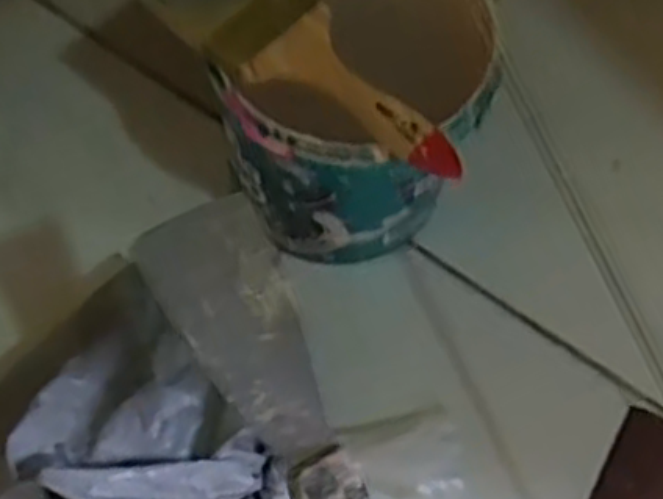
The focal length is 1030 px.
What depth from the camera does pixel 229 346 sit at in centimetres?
38.4

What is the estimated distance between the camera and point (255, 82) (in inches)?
21.49

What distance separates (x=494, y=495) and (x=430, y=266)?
0.507 ft

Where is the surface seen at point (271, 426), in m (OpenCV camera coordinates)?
(-0.021, 0.063, 0.372)

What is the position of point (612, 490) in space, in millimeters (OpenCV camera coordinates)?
(170, 146, 637)

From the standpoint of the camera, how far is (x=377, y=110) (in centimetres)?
53.8

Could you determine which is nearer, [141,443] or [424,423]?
[141,443]

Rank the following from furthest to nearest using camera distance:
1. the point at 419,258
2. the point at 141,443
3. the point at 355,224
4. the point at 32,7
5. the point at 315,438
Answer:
the point at 32,7 → the point at 419,258 → the point at 355,224 → the point at 141,443 → the point at 315,438

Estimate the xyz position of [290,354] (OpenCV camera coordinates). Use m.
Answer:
(-0.015, 0.038, 0.383)

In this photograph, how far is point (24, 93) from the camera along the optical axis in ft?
2.489

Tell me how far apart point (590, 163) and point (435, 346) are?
7.36 inches

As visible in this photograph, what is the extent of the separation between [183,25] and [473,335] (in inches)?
10.81

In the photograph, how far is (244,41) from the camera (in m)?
0.552

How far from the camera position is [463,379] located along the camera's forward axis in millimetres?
665

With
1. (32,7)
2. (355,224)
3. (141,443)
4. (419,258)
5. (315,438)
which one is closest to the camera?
(315,438)

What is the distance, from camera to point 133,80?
745 mm

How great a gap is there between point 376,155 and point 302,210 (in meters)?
0.093

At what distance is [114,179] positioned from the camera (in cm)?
72.9

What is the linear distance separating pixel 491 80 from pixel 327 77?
0.093 metres

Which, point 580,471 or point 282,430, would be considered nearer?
point 282,430

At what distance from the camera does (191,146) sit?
28.73 inches

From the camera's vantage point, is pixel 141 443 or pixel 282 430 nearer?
pixel 282 430

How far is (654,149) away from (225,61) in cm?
34.9
